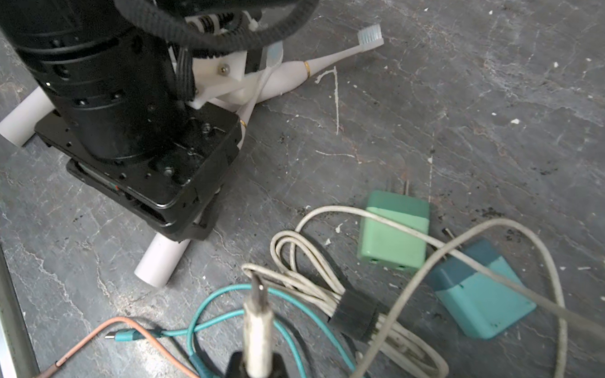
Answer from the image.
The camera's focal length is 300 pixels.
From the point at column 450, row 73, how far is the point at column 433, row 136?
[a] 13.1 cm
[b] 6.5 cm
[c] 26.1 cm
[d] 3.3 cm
[b]
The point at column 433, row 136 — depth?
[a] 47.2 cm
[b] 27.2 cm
[b]
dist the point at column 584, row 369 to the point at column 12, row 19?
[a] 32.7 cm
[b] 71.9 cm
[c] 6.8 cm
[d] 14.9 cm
[a]
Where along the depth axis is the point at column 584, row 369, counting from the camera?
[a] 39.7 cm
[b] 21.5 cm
[b]
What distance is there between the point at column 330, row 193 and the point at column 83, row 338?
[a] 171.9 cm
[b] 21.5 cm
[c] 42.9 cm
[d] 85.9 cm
[b]
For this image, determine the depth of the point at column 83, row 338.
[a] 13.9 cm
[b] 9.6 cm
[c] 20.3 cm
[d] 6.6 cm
[c]
